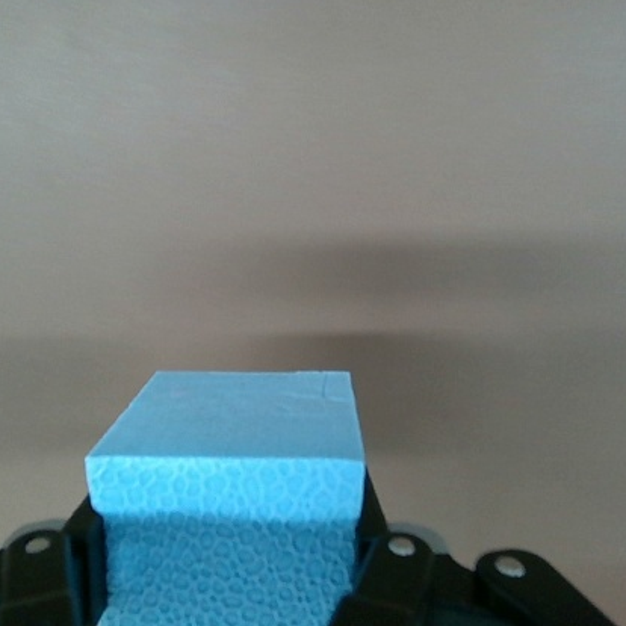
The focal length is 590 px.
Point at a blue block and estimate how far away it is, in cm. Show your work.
Position in the image: (227, 475)
Opposite edges: (92, 505), (360, 505)
Apparent size = 360 - 92 = 268 px
True size ≈ 5.9 cm
Distance = focal length · true size / apparent size = 590 · 5.9 / 268 = 13.0 cm
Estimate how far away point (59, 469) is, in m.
0.321
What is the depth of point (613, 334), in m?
0.315
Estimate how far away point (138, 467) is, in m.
0.123
